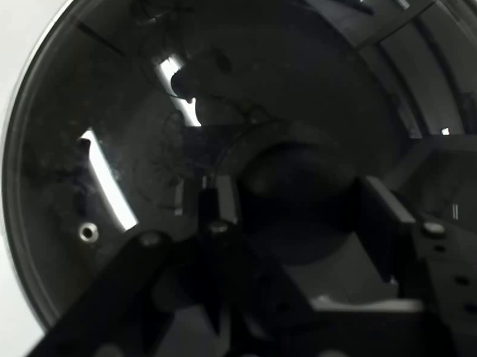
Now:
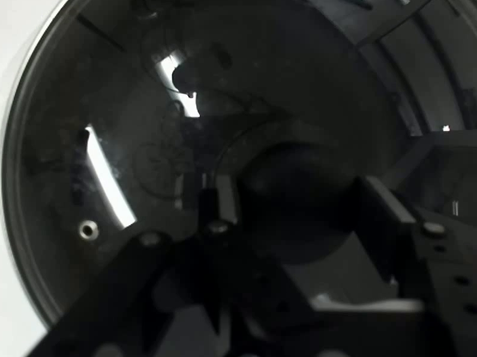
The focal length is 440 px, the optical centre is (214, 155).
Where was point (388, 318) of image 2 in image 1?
on the gripper
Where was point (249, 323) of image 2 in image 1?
on the gripper
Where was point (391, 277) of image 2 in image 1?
on the gripper
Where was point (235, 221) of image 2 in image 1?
on the gripper
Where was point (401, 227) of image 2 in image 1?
on the gripper
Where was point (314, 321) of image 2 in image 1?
on the gripper
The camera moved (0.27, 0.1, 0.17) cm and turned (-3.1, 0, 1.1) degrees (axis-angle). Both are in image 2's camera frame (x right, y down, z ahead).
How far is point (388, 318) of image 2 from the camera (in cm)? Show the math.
Match in image 1: it moves with the camera, so can't triangulate
Depth by eye ≈ 9.6 cm
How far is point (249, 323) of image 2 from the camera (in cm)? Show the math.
Match in image 1: it moves with the camera, so can't triangulate
Depth by eye ≈ 8.9 cm
